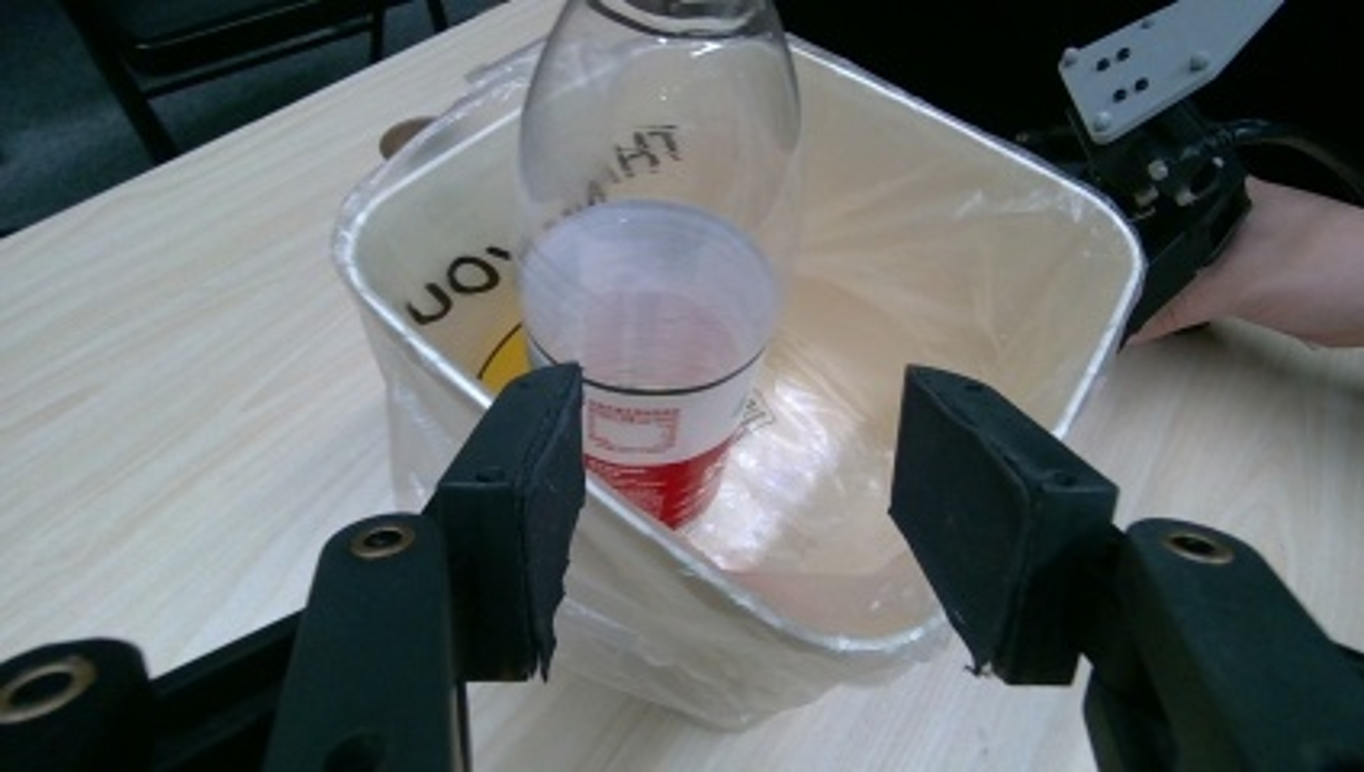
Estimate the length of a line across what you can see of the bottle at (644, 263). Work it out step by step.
Physical size ≈ 5.8 cm
Endpoints: (519, 263), (789, 263)
Apparent size = 789 - 519 = 270 px
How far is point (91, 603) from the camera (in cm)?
24.6
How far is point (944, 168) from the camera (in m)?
0.212
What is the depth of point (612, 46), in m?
0.110
